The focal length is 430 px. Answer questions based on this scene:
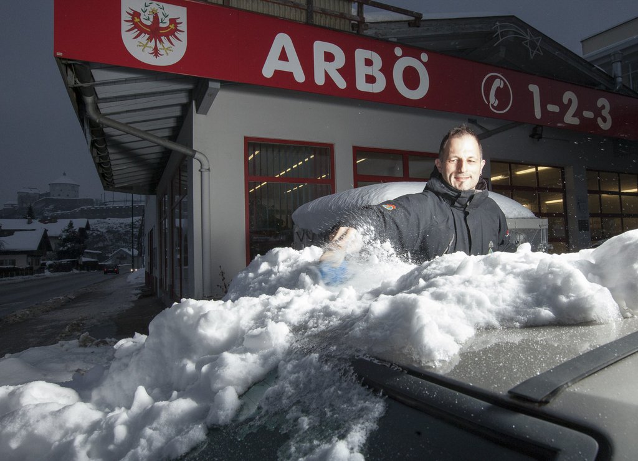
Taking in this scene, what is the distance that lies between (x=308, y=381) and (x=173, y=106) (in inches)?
245

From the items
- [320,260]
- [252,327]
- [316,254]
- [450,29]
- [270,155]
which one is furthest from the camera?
[450,29]

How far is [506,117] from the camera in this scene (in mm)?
6879

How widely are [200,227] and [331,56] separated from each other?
291 cm

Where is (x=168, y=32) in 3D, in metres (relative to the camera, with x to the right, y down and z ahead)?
(-1.66, -2.18, 4.75)

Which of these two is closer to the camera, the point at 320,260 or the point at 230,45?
the point at 320,260

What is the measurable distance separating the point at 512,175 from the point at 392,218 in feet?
25.6

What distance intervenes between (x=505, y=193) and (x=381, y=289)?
27.2 feet

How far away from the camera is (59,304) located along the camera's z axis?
1190cm

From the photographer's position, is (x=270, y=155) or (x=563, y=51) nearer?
(x=270, y=155)

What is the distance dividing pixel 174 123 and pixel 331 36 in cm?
320

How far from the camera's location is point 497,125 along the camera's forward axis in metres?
8.28

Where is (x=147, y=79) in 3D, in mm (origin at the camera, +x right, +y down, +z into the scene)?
(-2094, -1839, 5254)

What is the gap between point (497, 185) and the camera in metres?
8.76

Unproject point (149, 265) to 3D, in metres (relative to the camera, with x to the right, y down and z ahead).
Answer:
(-6.73, 1.38, 17.08)

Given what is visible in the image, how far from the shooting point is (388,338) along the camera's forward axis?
1056 mm

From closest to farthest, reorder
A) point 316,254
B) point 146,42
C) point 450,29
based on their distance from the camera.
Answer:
point 316,254
point 146,42
point 450,29

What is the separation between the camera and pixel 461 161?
95.4 inches

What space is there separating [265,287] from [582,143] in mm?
9828

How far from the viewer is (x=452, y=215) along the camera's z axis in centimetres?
237

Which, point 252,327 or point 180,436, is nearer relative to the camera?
point 180,436

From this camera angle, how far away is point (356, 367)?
40.6 inches

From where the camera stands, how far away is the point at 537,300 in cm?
110
